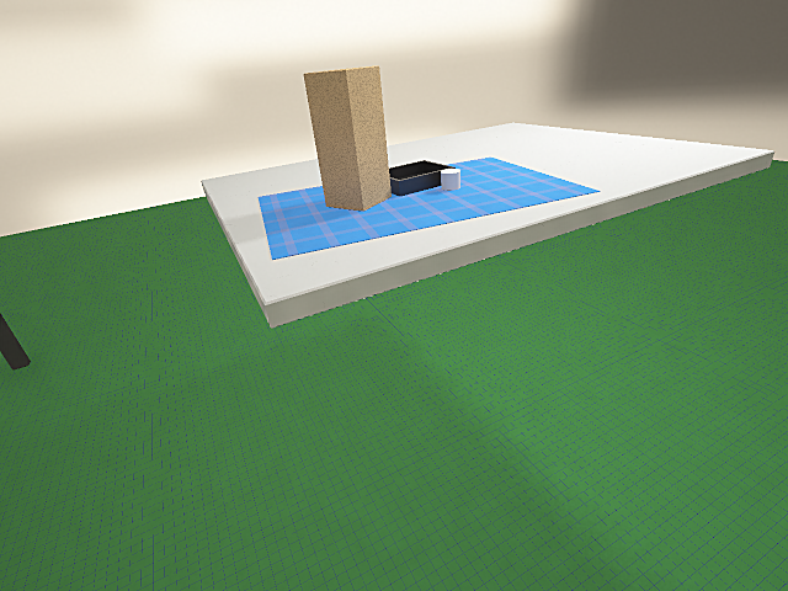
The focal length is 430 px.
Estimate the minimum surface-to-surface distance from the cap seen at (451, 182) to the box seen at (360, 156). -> Roughly 8 centimeters.
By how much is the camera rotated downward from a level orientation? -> Roughly 29 deg.
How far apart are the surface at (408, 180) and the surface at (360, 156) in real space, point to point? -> Roughly 10 centimeters.
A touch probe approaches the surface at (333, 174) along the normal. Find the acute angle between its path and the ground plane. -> Roughly 0 deg.
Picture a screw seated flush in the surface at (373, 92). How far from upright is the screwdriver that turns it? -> Roughly 90 deg.
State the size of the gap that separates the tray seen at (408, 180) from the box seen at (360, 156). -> Roughly 1 centimeter.
